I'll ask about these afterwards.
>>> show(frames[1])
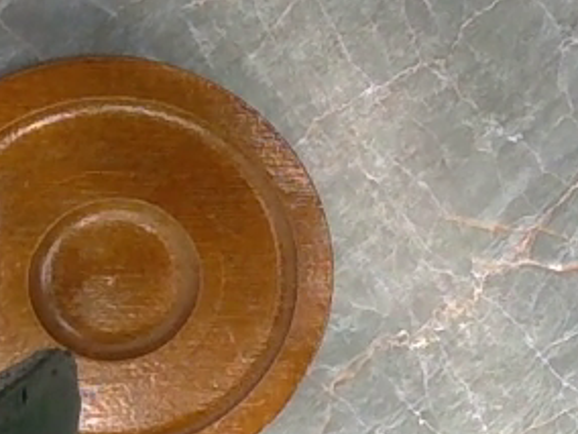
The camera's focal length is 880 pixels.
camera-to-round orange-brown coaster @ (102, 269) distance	21.8 cm
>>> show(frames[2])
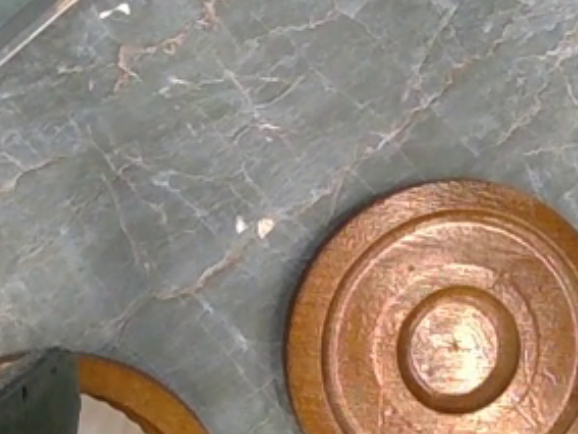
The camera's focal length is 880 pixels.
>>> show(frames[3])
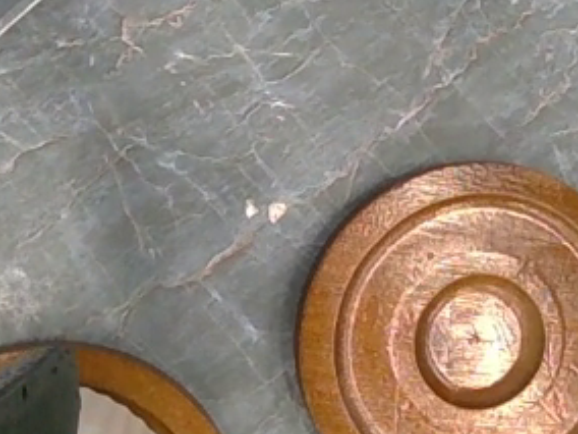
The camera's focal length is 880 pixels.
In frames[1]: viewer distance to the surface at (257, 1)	21.8 cm
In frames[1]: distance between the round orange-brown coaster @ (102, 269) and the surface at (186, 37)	6.0 cm
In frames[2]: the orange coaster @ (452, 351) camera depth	27.7 cm
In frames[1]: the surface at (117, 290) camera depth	22.0 cm
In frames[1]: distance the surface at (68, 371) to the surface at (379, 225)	11.3 cm
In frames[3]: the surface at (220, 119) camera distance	26.0 cm
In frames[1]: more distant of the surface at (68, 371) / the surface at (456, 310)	the surface at (456, 310)
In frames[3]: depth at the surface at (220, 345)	26.1 cm
